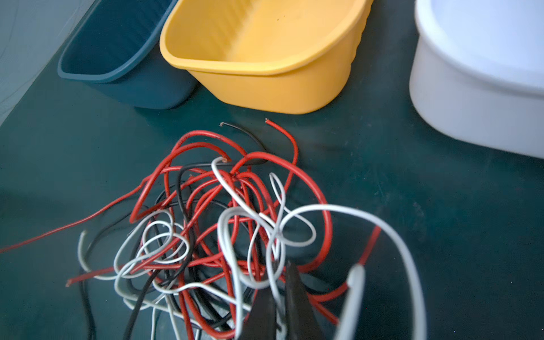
Should the jaws be shifted right to match up with the blue tub at x=110, y=57? (yes/no)
no
Shift the hand to face the yellow tub at x=269, y=53: how much over and up or down? Use a full sentence.
The alignment correction needed for the yellow tub at x=269, y=53 in the gripper frame is 1.0cm to the left and 9.4cm up.
What forward distance along the gripper's axis separates the fingertips from the yellow tub at x=269, y=53? Use a full sentence.
Ignoring sideways offset, the yellow tub at x=269, y=53 is ahead of the fingertips along the tool axis by 17.3cm.
How far from the tips of my gripper is the white tub at x=476, y=78? Tell me briefly.
Distance from the fingertips to the white tub at x=476, y=78: 11.5cm.
